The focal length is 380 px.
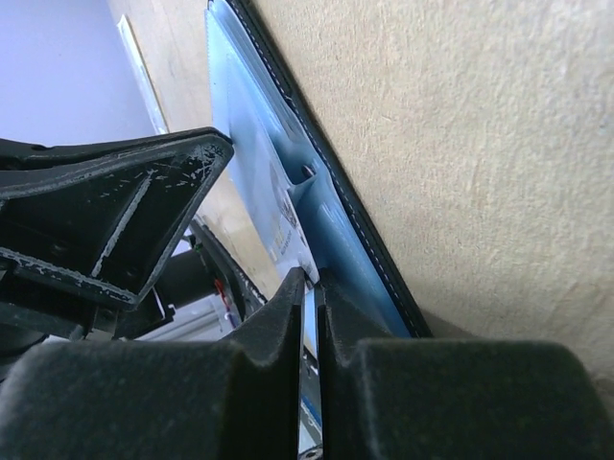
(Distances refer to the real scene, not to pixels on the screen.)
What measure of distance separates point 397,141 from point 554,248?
41 mm

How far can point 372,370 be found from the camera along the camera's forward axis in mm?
34

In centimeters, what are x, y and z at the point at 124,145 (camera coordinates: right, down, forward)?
(-8.3, -3.9, 16.3)

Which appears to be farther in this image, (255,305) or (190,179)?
(255,305)

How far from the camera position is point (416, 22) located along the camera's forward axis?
71 millimetres

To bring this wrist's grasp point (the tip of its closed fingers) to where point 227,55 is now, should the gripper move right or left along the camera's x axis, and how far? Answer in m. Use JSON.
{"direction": "left", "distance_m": 0.030}

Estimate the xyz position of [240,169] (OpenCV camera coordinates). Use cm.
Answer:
(-3.4, -3.1, 17.7)

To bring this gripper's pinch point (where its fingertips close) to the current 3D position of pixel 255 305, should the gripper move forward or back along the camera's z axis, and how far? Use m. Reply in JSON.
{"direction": "forward", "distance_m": 0.192}

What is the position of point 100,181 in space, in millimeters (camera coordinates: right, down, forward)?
(-86, -22, 150)

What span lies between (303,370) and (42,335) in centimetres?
15.5

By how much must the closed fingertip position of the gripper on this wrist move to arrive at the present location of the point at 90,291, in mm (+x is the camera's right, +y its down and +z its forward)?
(-93, 8, 9)

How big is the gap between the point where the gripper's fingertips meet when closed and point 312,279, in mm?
7

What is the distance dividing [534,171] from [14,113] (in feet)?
2.373

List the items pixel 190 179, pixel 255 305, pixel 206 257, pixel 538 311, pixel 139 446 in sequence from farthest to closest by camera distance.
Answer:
pixel 206 257, pixel 255 305, pixel 190 179, pixel 538 311, pixel 139 446

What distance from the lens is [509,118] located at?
0.062 m

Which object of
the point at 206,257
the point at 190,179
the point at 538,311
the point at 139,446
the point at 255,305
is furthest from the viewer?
the point at 206,257

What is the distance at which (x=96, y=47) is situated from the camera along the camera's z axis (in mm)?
582

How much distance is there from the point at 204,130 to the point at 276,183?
5.0cm

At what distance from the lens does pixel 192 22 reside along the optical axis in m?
0.202

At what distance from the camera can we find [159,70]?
34.8 centimetres

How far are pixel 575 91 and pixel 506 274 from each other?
36 mm

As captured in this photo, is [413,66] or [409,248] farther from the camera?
[409,248]

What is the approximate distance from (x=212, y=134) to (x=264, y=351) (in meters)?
0.117

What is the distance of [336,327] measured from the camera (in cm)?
8.7

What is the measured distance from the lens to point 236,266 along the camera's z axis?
0.372 m

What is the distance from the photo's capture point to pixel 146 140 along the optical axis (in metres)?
0.164

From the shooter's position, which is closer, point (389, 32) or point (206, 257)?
point (389, 32)
